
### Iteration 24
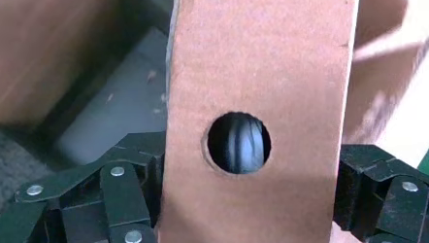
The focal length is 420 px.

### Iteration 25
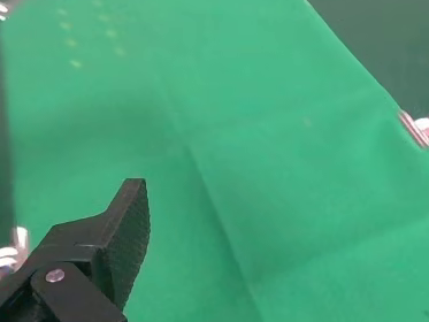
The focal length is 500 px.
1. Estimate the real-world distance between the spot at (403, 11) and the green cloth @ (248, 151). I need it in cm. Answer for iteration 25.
Roughly 70.4 cm in a straight line.
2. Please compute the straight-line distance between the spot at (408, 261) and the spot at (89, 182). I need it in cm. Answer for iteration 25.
Around 47.3 cm, point to point.
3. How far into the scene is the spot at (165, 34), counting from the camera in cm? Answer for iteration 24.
Estimated at 55.1 cm.
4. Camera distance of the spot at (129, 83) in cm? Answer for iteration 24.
It's roughly 56.7 cm from the lens.
